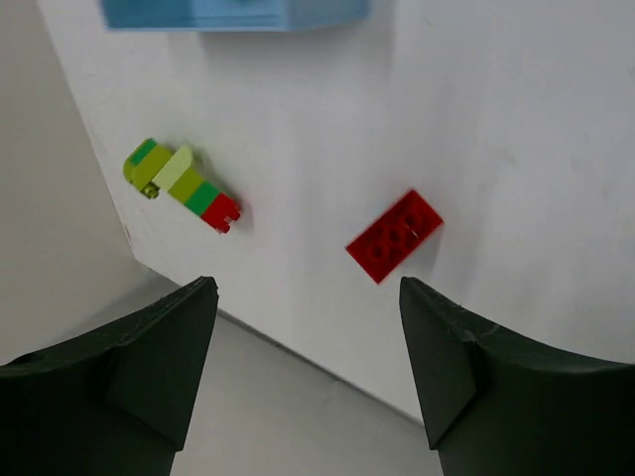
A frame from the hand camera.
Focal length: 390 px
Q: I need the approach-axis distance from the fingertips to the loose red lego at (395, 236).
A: About 80 millimetres, forward only.
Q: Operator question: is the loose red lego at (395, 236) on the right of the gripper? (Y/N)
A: Y
